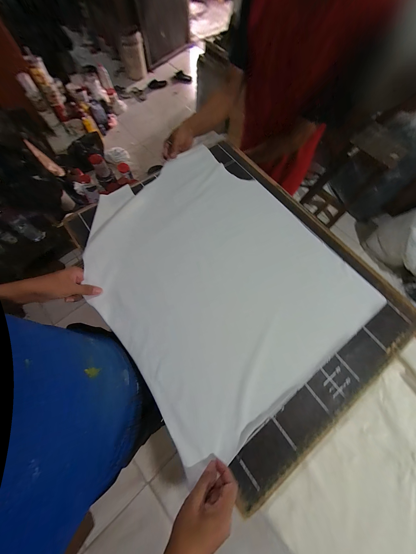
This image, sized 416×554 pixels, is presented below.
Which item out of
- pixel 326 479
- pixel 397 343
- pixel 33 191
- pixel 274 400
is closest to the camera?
pixel 274 400

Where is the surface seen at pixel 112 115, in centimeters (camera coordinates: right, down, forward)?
(-104.8, -177.2, 203.0)

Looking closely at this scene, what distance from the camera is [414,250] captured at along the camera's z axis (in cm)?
133.0

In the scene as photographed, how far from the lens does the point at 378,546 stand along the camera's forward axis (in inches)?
16.79

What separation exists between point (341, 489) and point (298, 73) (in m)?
1.178

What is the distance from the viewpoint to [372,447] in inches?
19.68

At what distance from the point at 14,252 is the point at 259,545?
2.417 m

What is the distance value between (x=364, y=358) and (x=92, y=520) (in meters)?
1.703

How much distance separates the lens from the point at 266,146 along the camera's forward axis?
759mm

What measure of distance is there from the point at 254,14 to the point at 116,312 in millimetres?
934

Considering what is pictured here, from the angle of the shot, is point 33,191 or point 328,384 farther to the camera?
point 33,191

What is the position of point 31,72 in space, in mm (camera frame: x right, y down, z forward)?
(-1456, -1688, 1525)

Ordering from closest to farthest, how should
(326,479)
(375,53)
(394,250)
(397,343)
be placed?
(397,343)
(326,479)
(375,53)
(394,250)

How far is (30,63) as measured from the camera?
1.525 metres

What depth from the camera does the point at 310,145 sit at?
746mm

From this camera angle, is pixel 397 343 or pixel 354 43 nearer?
pixel 397 343

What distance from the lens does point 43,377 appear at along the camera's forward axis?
1.004 ft

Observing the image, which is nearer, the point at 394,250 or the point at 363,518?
the point at 363,518

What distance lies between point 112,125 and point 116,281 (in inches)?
95.16

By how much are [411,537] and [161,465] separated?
1.225m

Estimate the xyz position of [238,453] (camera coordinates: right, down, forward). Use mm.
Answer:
(59, 342, 358)

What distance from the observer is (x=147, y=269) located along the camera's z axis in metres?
0.489

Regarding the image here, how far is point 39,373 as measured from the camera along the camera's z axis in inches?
11.93
